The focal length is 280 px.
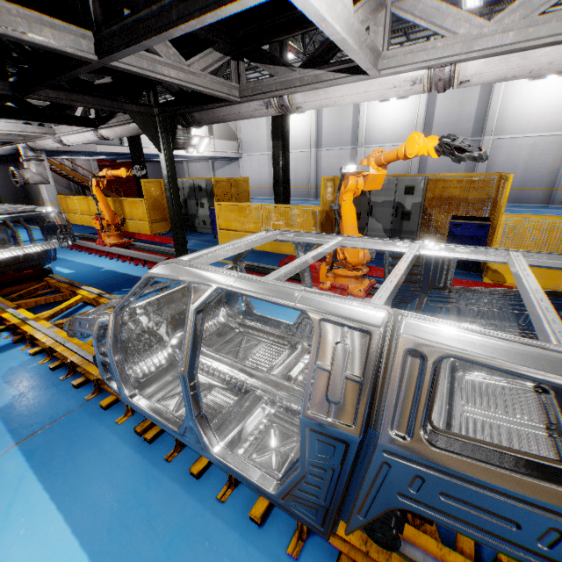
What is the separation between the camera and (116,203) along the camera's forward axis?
42.3 ft

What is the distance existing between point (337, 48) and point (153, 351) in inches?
161

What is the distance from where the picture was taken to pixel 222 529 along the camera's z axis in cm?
204

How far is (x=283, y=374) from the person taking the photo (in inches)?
117

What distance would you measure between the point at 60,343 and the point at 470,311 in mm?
5022

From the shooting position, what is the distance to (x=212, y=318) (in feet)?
12.8

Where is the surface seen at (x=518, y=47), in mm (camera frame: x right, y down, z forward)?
(2131, -2092, 2521)

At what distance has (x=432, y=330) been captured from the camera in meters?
1.08

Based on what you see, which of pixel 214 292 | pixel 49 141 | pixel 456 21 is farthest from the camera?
pixel 49 141

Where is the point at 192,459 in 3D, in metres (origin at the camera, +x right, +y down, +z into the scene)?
(-0.80, 1.62, 2.55)

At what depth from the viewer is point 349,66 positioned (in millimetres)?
3281

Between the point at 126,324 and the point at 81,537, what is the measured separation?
5.29 ft

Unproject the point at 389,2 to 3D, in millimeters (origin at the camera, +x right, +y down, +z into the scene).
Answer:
(1114, -2864, 2887)

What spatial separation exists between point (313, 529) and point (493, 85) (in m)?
23.4

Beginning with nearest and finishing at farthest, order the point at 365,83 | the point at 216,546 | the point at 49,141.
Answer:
the point at 216,546 < the point at 365,83 < the point at 49,141

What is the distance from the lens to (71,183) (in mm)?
26125

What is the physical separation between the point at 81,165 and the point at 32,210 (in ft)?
87.4

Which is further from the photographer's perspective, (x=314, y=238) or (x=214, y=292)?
(x=314, y=238)

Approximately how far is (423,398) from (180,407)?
7.66 ft

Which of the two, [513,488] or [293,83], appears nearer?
[513,488]

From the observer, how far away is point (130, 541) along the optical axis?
6.53ft

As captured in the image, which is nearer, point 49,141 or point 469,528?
point 469,528

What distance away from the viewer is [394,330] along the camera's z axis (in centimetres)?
119
